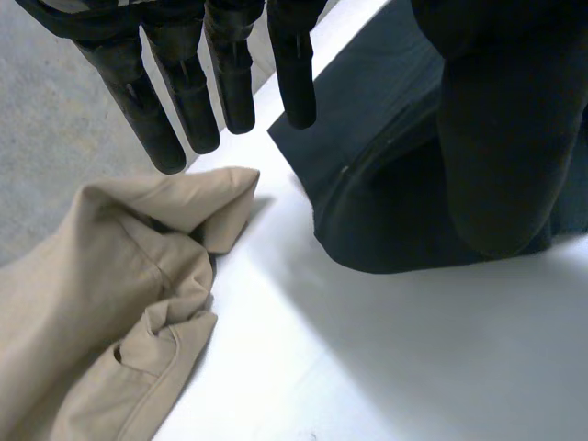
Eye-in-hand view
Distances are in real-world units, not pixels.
> Estimate the distance that separates the spot at pixel x=265, y=297 and the spot at pixel x=259, y=354. A rough figure will do. Say it as you would aloud.
thirty-nine millimetres
> Distance of the spot at pixel x=483, y=325 relative to the spot at pixel x=521, y=368? A rough figure will do. Say it as you would aloud.
eighteen millimetres
> Of the two, the spot at pixel x=483, y=325 and the spot at pixel x=86, y=72, which is closest to the camera?
the spot at pixel x=483, y=325
